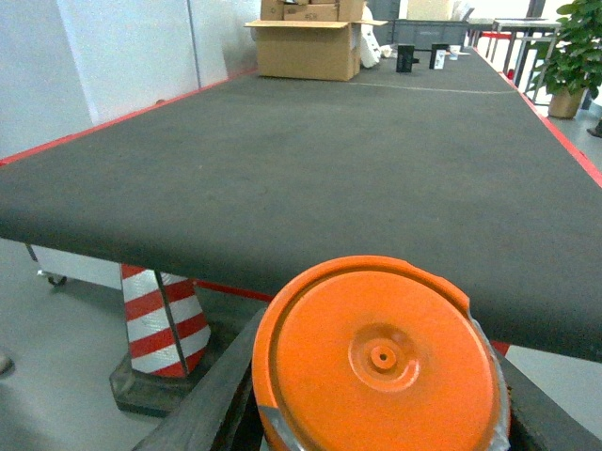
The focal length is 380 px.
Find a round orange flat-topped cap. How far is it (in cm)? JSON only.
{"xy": [372, 357], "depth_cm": 6.6}
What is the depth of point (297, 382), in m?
0.065
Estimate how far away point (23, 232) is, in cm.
68.9
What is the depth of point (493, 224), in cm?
62.2
